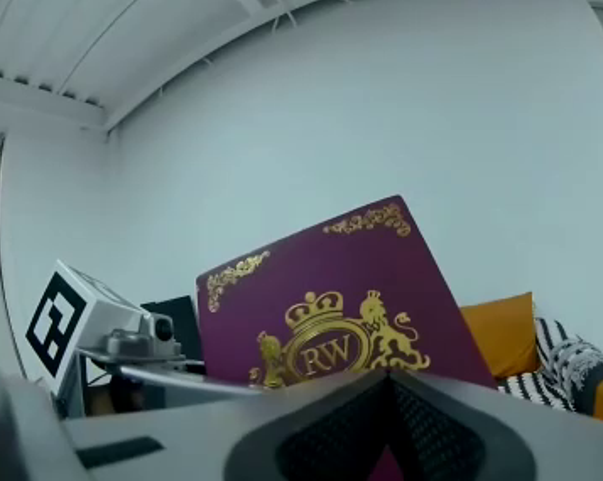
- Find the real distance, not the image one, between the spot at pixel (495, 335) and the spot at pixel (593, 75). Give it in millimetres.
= 1603
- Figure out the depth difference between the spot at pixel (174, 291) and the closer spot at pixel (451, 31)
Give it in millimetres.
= 1026
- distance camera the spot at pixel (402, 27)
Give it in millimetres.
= 1181
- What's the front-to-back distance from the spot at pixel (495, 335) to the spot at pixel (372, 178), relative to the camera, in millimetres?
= 458
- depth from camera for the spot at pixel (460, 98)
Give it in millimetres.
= 1052
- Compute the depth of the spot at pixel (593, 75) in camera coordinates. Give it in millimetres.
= 646
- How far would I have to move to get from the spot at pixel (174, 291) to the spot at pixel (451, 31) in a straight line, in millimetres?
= 2617
